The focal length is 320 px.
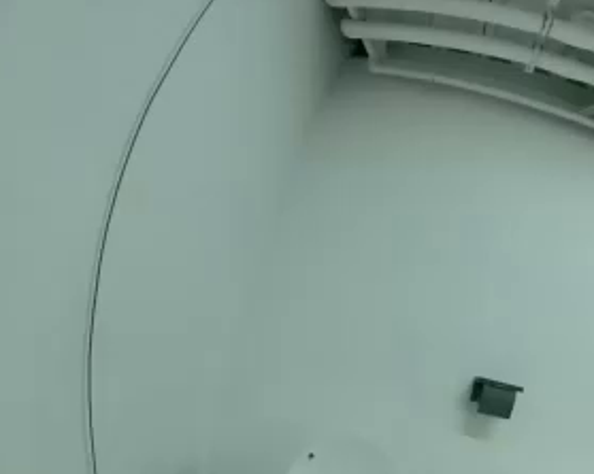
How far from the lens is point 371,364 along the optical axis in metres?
1.173

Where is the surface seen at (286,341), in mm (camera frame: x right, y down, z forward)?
(-59, 424, 1340)

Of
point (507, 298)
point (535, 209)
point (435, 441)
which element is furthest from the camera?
point (535, 209)

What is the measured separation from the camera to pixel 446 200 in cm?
137.0

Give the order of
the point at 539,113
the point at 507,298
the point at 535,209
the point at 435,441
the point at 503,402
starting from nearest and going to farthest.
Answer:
the point at 503,402
the point at 435,441
the point at 507,298
the point at 535,209
the point at 539,113

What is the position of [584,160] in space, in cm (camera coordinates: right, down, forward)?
(134.7, -50.8, 124.5)

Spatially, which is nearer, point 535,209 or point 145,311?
point 145,311

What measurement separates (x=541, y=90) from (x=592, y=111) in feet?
1.017

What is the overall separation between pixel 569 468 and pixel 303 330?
1.262 meters

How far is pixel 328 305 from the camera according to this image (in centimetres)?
134.1

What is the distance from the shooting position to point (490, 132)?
4.803 feet

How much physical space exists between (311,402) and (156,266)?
0.748 metres

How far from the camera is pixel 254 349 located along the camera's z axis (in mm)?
1375

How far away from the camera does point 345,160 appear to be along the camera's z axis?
5.359 ft

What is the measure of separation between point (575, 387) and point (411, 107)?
1.587m

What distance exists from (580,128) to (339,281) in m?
1.511

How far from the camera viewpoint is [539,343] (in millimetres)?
966

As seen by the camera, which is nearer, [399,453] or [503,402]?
[503,402]

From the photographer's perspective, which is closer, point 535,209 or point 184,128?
point 184,128

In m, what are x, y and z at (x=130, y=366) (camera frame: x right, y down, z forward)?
(-0.512, 0.341, 0.934)

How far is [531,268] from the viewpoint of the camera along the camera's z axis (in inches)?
43.66

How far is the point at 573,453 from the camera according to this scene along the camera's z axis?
71.7cm

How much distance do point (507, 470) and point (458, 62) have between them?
7.006ft
